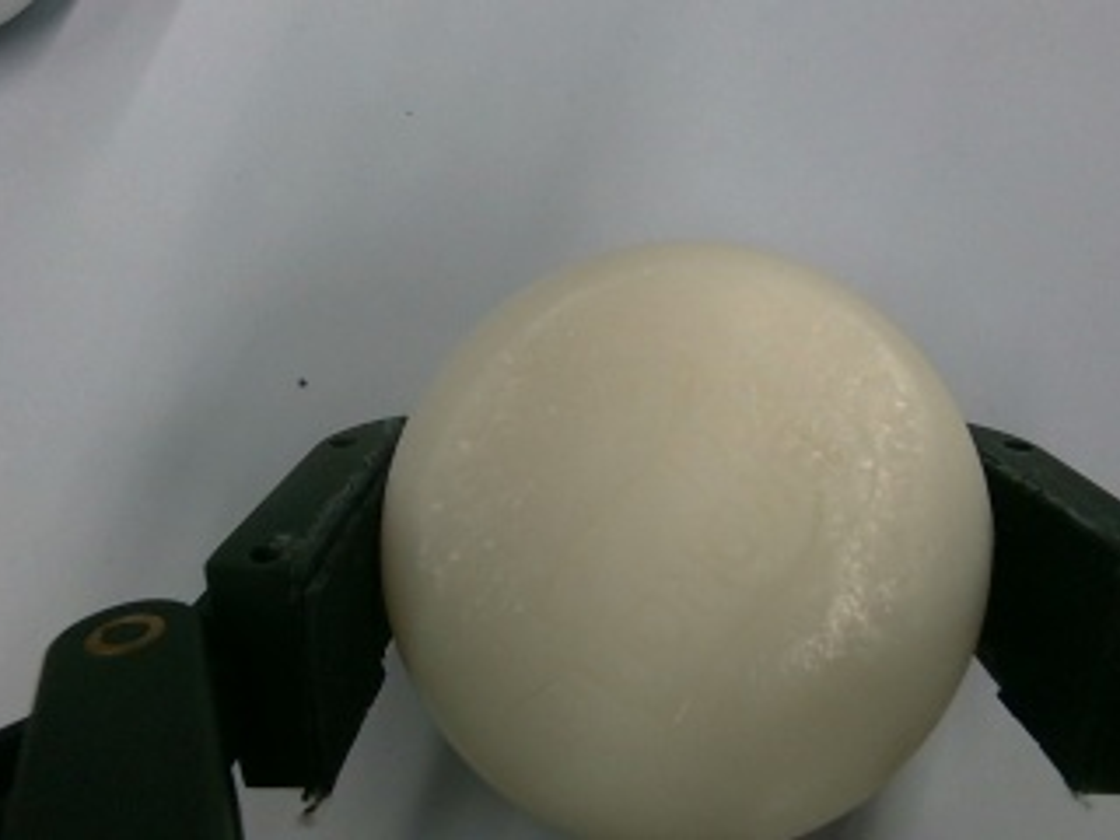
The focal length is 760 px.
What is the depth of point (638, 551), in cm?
6.8
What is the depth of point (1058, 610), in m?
0.071
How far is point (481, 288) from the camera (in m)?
0.120
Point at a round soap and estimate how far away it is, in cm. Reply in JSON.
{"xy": [687, 537], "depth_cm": 6.8}
